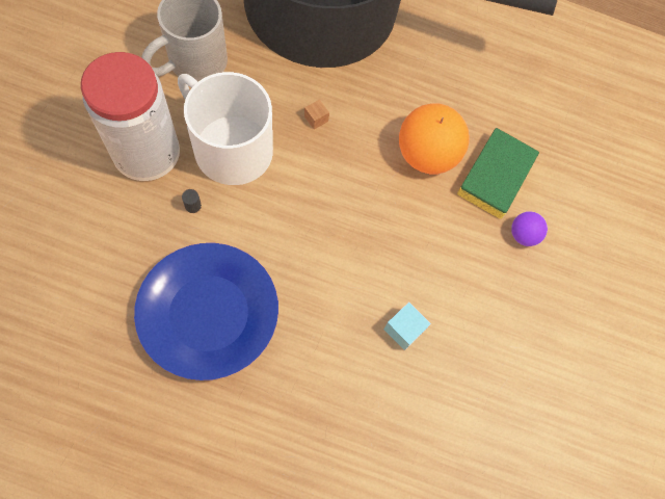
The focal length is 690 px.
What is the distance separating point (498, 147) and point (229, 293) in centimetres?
35.2

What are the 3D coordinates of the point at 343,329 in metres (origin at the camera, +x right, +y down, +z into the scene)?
(0.012, 0.086, 0.748)

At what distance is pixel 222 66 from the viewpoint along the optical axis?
832mm

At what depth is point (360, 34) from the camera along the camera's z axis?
80.4 cm

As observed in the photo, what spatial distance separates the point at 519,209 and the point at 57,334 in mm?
524

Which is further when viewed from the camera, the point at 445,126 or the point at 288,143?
the point at 288,143

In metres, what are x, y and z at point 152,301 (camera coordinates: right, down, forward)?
(-0.186, 0.054, 0.731)

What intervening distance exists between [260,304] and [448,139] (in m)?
0.270

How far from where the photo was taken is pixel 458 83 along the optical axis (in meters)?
0.860

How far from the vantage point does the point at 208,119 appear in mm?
801

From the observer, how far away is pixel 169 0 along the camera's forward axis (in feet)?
2.552

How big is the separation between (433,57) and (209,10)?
10.95 inches

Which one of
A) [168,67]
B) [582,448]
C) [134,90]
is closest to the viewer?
[134,90]

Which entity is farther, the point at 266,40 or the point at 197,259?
the point at 266,40

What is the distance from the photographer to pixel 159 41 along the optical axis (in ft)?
2.506

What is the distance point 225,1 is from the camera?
875 mm

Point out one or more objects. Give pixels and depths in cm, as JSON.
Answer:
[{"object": "block", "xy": [406, 325], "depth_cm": 72.0}, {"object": "plate", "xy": [206, 311], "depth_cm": 74.0}, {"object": "mug", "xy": [229, 123], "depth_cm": 81.5}, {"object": "ball", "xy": [529, 229], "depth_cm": 76.0}]

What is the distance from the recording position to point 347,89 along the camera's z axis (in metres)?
0.846
